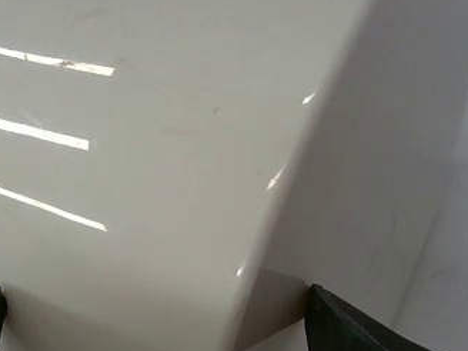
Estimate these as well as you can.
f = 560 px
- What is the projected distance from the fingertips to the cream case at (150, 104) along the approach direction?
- 15 mm
